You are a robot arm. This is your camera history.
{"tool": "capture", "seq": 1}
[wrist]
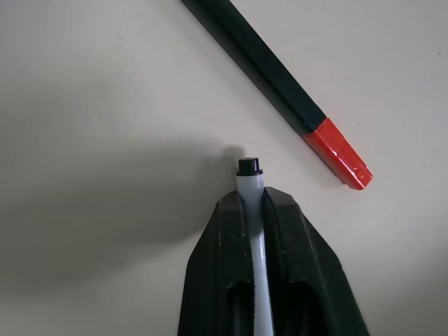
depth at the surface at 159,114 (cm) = 9.7
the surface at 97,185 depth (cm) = 9.4
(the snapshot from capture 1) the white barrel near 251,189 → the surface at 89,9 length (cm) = 7.7
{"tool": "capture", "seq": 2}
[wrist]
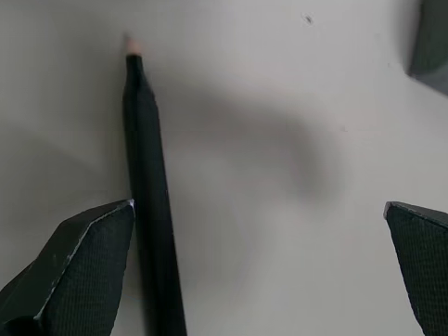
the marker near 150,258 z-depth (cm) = 10.5
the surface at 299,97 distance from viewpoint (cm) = 13.6
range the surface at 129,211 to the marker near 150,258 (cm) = 1.6
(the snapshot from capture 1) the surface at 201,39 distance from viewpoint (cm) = 9.8
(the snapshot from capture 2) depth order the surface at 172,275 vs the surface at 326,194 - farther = surface at 326,194
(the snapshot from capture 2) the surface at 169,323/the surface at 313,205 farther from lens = surface at 313,205
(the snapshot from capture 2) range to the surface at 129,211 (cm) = 9.9
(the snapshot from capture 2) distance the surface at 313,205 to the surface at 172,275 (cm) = 5.6
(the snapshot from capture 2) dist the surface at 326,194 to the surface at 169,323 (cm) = 7.0
